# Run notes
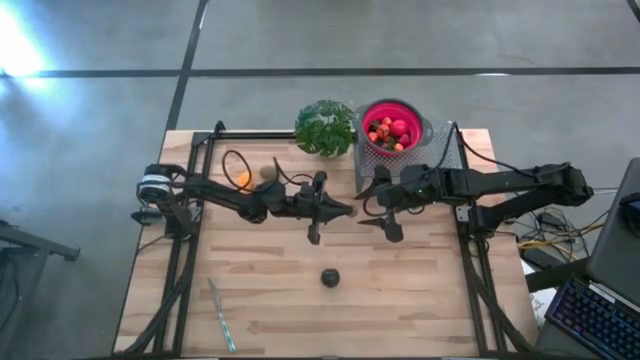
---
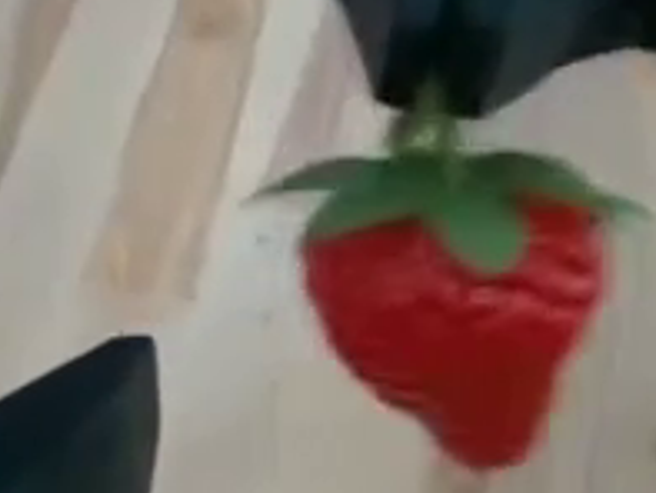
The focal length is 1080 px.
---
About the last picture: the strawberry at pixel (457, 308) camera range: 4.4 inches.
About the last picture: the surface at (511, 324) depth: 4.3 inches.
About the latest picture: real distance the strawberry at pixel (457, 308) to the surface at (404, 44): 1.1 inches.
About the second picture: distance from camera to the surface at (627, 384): 15.1 inches.
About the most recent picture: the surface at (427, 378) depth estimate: 4.5 inches.
